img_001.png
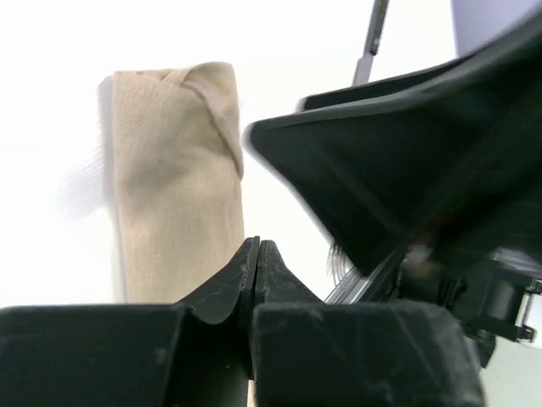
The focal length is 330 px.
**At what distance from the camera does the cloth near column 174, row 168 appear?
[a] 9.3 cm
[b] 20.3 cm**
b

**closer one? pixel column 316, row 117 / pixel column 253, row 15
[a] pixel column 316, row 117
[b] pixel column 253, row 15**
a

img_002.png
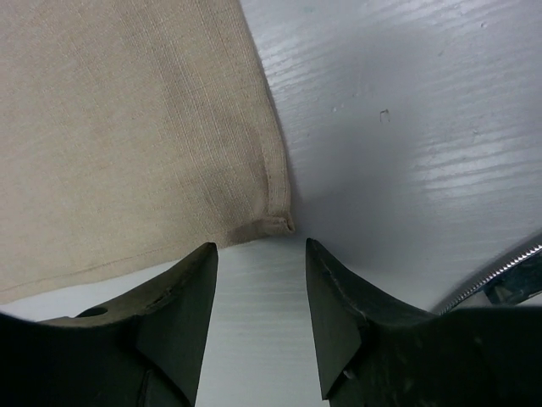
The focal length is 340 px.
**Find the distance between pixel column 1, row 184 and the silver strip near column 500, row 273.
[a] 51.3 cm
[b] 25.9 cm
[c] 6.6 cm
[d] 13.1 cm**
b

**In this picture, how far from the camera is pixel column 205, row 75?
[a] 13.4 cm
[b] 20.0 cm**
a

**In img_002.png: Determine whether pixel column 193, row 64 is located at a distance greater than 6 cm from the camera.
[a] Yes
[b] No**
a

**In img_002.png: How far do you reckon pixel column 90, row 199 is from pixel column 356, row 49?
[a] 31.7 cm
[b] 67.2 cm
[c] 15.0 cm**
c

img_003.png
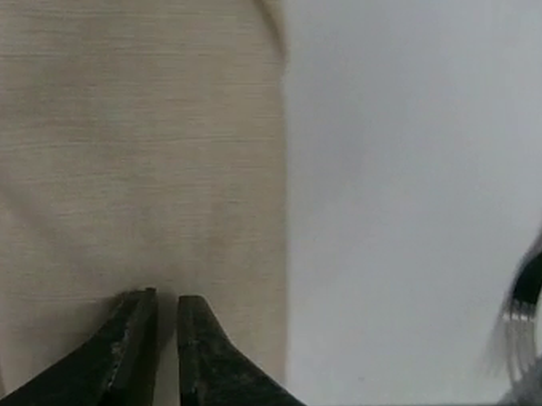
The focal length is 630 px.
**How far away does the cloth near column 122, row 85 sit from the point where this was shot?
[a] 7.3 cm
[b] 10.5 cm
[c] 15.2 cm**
c

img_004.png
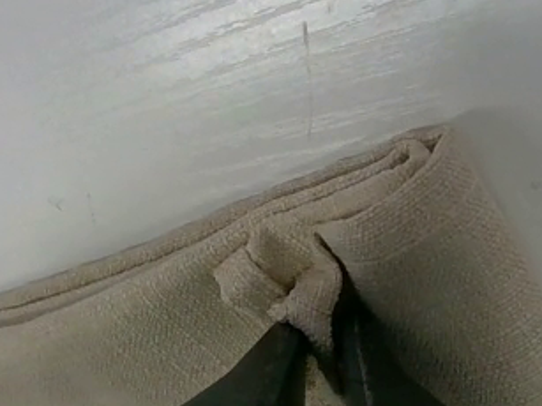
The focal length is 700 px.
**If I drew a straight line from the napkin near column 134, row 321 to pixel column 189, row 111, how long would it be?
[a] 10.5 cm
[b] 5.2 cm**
b

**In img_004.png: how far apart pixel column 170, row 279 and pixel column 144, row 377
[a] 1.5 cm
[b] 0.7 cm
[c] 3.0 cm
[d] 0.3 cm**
c

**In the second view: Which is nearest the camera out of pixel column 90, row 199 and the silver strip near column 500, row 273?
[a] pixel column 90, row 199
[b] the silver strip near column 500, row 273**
b

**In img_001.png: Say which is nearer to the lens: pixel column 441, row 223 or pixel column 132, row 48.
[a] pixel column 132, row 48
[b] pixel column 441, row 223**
b

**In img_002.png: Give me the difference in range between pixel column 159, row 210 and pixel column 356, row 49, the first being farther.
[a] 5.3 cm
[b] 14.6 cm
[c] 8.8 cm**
a

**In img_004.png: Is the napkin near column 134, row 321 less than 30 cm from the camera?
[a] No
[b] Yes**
b

